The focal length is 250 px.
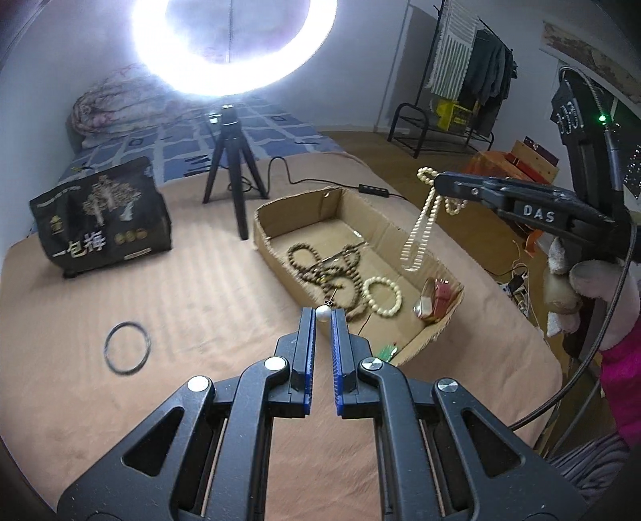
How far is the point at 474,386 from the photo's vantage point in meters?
0.242

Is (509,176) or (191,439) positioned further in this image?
(509,176)

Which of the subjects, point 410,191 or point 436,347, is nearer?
point 436,347

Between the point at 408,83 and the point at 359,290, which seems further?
the point at 408,83

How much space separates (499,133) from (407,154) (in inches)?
62.94

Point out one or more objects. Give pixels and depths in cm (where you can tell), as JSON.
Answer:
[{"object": "thin black ring", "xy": [127, 348]}, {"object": "cardboard box", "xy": [281, 217], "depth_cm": 35.8}, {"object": "tan blanket", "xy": [200, 281], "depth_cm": 30.2}, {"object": "black snack bag", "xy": [100, 217]}, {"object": "cream bead necklace", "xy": [421, 225]}, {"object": "tripod", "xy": [232, 172], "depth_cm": 33.5}]

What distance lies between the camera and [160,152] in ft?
1.929

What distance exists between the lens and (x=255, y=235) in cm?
32.6

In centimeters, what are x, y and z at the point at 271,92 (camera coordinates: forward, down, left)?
(136.6, -106.7, 32.8)

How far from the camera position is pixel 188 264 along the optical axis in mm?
317

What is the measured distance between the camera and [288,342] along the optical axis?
0.094m

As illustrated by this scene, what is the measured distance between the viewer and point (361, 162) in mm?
649

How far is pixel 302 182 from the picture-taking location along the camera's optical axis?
515 mm

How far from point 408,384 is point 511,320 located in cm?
41.2

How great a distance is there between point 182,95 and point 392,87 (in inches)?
68.86

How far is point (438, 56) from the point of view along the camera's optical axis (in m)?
1.226

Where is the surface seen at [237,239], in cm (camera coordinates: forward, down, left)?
(36.7, -2.0, 13.0)

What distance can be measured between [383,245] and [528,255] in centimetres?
132.6
